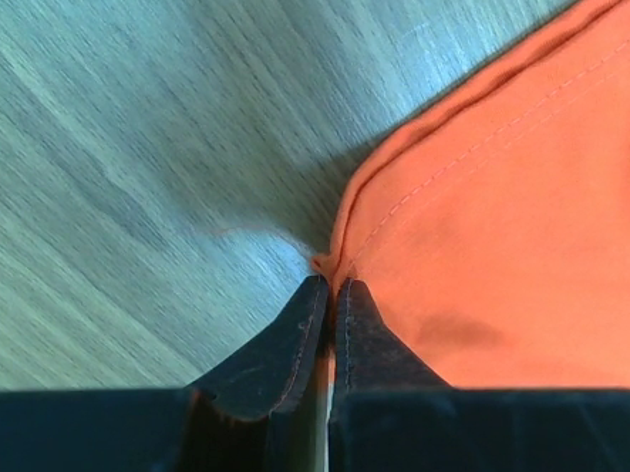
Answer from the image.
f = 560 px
Point <285, 428> sits 65 mm from the camera.
Between point <576, 91> and point <378, 20>, the distance is 58 mm.
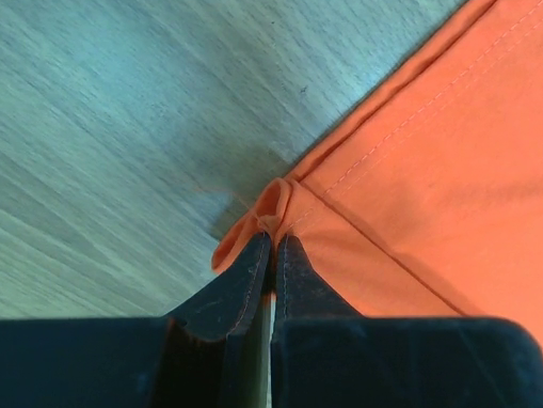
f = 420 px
Point <414, 284> sits 192 mm from the camera.
Between point <284, 295> and point <237, 312>, the distance is 13 mm.
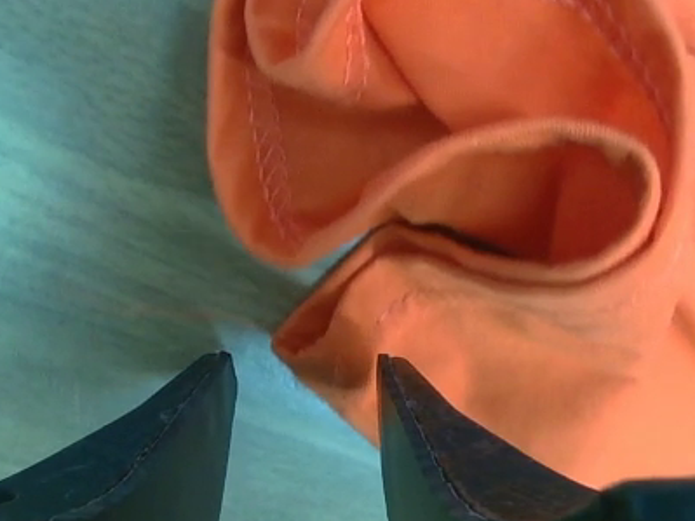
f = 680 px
Point <650, 157> sits 95 mm from the camera.
Between point <202, 499> and point <349, 316>, the distance is 53 mm.
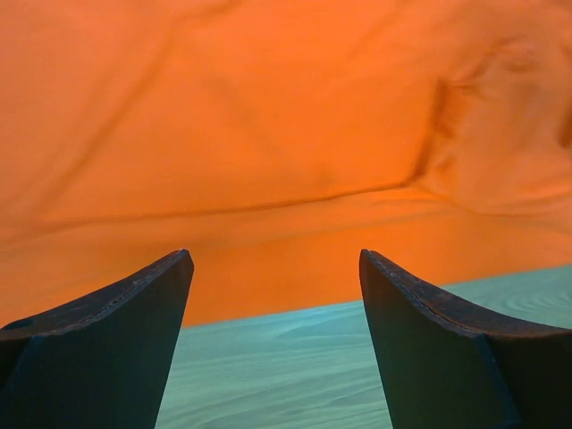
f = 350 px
Point <381, 15> sits 289 mm from the camera.
Between point <283, 264> and point <494, 67>, the distance is 281 mm.
